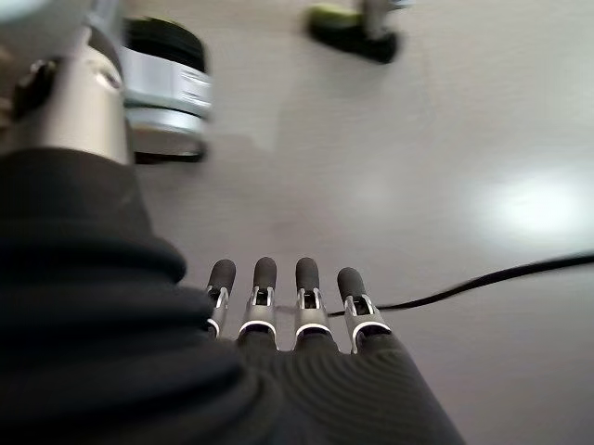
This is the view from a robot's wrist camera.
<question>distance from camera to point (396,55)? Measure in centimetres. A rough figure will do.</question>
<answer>61 cm.</answer>
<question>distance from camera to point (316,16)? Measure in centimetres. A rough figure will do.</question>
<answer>59 cm.</answer>
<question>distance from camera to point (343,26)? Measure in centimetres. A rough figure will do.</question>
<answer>59 cm.</answer>
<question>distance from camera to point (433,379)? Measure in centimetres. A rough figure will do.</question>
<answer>64 cm.</answer>
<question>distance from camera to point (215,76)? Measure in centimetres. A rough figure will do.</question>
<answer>60 cm.</answer>
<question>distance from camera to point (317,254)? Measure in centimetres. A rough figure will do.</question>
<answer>63 cm.</answer>
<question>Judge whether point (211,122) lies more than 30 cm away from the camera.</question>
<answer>Yes.</answer>
